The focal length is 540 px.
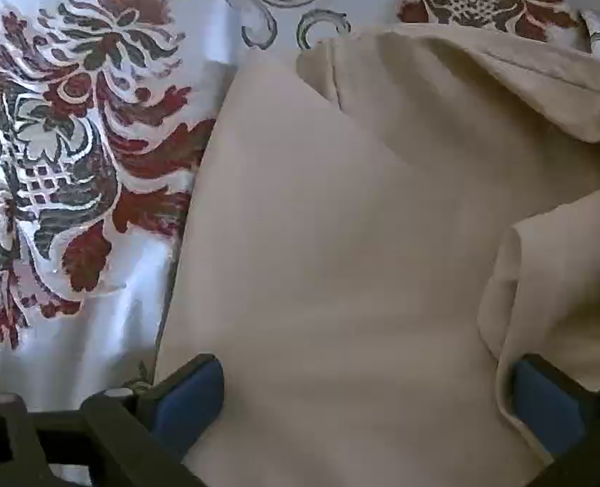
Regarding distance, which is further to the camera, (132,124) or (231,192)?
(132,124)

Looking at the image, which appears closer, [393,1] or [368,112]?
[368,112]

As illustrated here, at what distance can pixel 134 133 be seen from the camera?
211mm

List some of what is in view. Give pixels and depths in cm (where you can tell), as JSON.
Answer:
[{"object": "floral bedspread", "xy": [25, 143], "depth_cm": 18.5}, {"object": "large beige garment", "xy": [376, 230]}]

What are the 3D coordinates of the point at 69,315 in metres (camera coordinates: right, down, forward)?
(-0.078, 0.024, 0.165)

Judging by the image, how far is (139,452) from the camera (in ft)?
0.26

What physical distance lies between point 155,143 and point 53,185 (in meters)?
0.05

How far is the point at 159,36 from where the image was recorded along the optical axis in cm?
24.1

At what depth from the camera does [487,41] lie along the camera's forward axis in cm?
19.6

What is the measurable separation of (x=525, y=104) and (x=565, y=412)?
133mm

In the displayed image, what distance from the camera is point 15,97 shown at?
0.617 feet

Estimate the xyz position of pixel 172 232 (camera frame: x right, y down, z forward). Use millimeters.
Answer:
(-46, -4, 189)

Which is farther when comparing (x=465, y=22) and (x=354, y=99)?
(x=465, y=22)

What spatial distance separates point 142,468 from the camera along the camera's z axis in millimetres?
74

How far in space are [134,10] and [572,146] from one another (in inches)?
8.55

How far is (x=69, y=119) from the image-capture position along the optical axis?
20.1cm

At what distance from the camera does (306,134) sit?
0.20 meters

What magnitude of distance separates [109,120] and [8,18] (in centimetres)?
7.6
